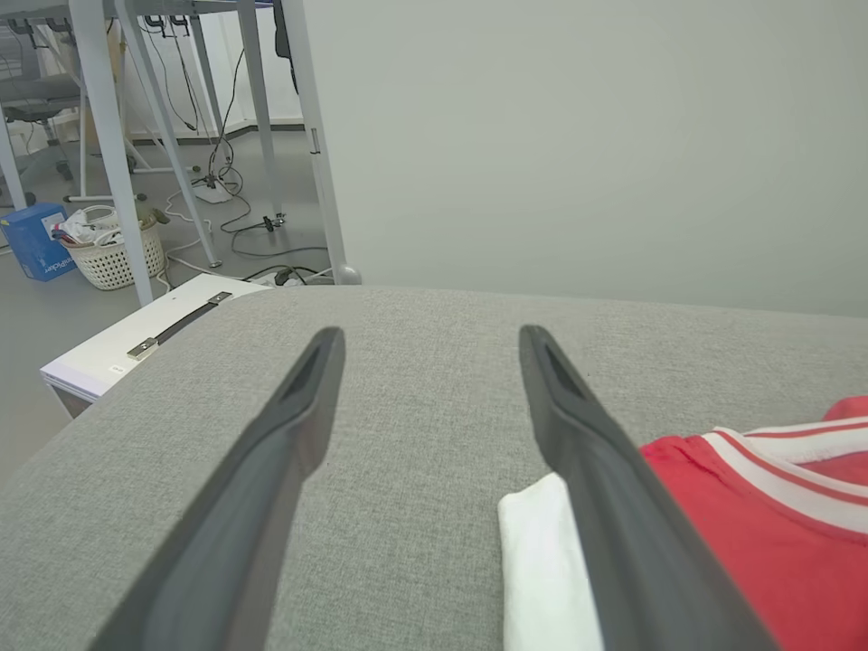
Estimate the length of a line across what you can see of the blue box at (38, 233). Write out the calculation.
Physical size ≈ 20.7 cm
Opposite edges: (27, 208), (58, 275)
Size in the image = √((58 - 27)² + (275 - 208)²) = 74 px
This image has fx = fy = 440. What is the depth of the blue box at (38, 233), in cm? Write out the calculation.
Distance = focal length × physical size / size in the image = 440 × 20.7 / 74 = 123.1 cm
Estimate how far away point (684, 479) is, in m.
0.206
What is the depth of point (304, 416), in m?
0.078
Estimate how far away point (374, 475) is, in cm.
23.3
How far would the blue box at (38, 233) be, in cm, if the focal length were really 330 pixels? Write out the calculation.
Distance = focal length × physical size / size in the image = 330 × 20.7 / 74 = 92.3 cm
